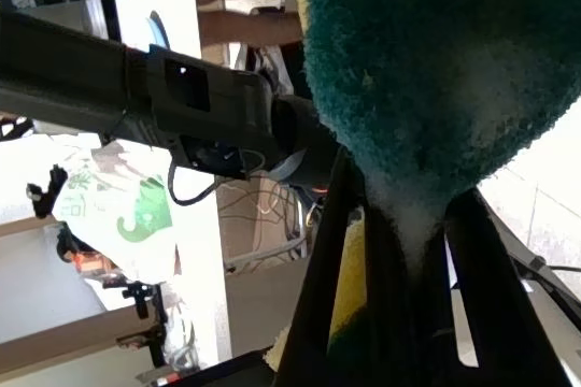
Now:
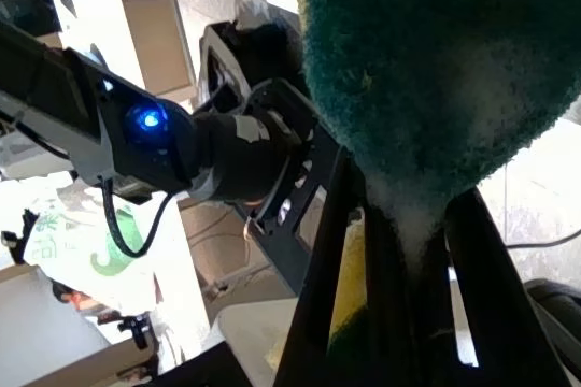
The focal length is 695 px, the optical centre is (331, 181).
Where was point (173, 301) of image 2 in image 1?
[191, 275]
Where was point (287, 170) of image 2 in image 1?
hidden
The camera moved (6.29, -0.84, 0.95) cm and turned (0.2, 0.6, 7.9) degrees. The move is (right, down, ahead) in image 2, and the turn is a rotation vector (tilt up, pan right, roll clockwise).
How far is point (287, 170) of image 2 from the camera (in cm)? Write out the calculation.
In image 1: hidden, so can't triangulate
Depth by eye: about 68.0 cm
